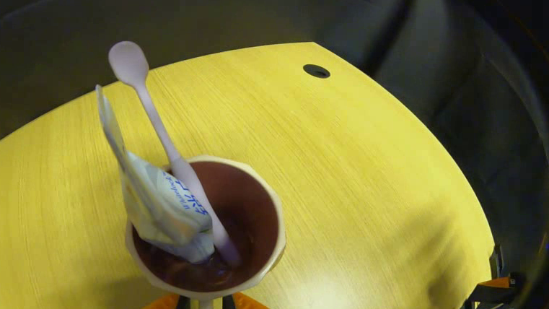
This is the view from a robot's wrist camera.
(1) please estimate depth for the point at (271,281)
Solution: 201 millimeters
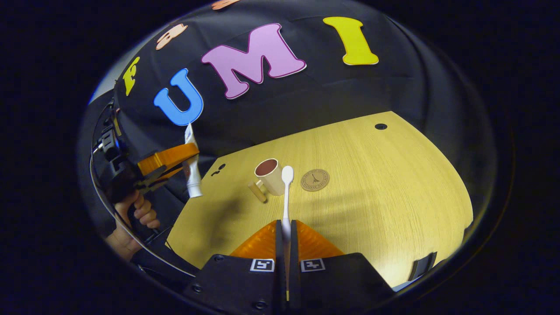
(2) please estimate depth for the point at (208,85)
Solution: 462 millimeters
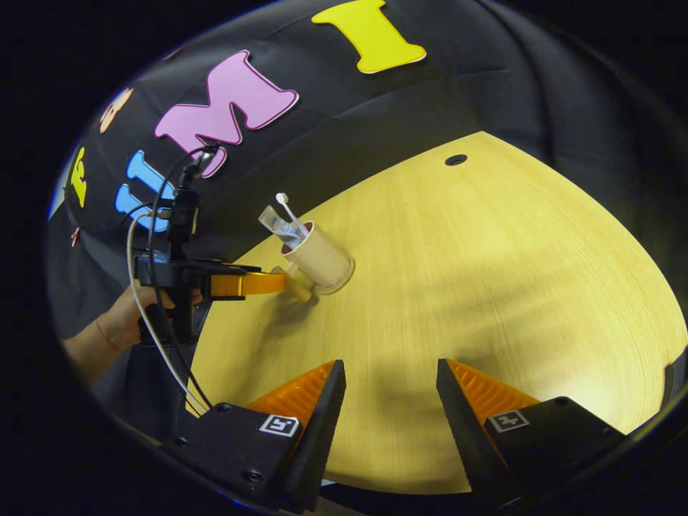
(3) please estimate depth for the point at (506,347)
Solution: 158 millimeters
